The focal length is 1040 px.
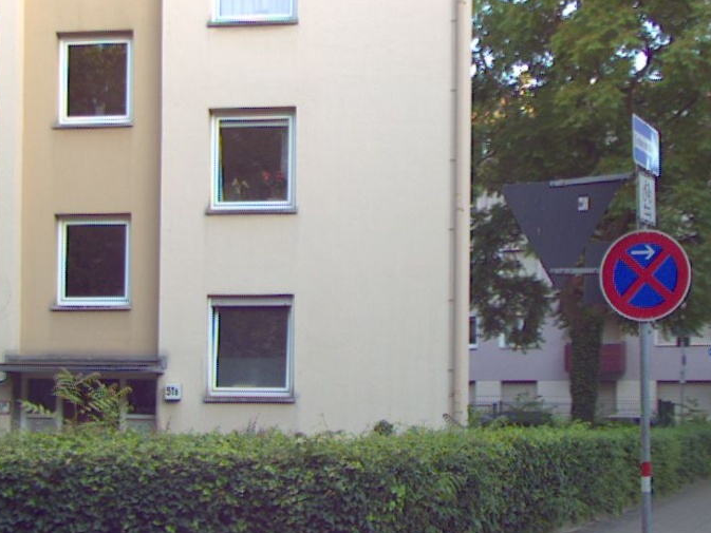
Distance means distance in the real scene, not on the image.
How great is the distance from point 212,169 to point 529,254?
959 cm

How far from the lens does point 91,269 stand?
783 inches

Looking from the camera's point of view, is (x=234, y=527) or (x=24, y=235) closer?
(x=234, y=527)

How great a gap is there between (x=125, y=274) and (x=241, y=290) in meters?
1.94

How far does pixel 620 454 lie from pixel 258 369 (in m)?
6.32

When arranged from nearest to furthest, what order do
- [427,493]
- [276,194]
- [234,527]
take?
[234,527]
[427,493]
[276,194]

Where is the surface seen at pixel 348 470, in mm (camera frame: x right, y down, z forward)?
(-61, 1403, 7356)

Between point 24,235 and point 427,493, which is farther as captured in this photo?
point 24,235

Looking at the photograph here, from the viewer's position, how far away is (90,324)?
16.2 metres

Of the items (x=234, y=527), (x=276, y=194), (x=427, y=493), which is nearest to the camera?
(x=234, y=527)

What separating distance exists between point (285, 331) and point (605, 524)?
5.50 m

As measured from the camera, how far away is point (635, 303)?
7.27 m

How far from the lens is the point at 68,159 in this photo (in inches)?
650

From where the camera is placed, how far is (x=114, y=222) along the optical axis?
18.9 meters

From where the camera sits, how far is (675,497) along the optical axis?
55.7 ft

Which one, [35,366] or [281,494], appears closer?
[281,494]

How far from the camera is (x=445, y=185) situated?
15868 millimetres

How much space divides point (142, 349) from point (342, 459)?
932 cm

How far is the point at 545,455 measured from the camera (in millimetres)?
11750

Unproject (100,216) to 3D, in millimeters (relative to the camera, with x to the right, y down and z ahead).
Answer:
(-4099, -761, 16560)

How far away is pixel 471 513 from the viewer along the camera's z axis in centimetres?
941

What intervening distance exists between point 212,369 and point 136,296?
1660 millimetres

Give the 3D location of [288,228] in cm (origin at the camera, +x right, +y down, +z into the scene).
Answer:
(-104, -54, 1591)
